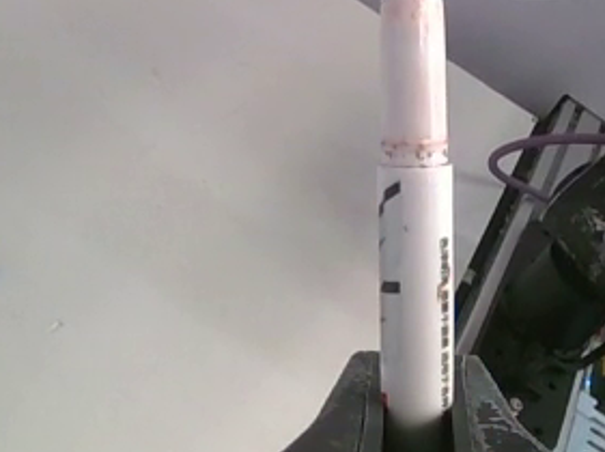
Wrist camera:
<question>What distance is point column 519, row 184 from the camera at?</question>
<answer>66.0 cm.</answer>
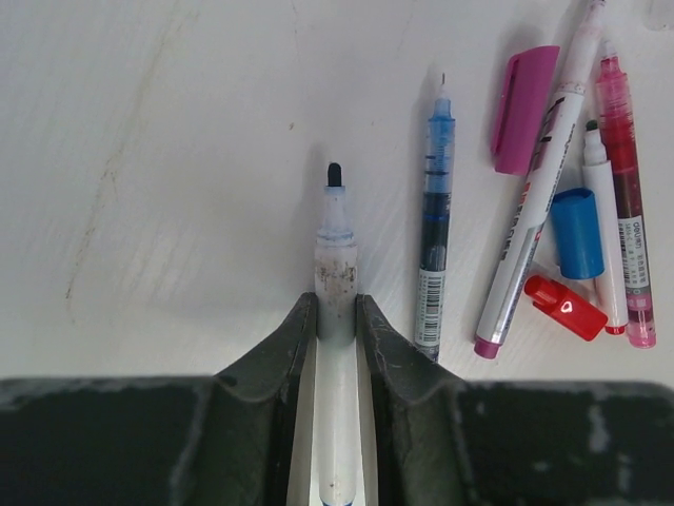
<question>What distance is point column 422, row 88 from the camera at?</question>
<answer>13.6 cm.</answer>
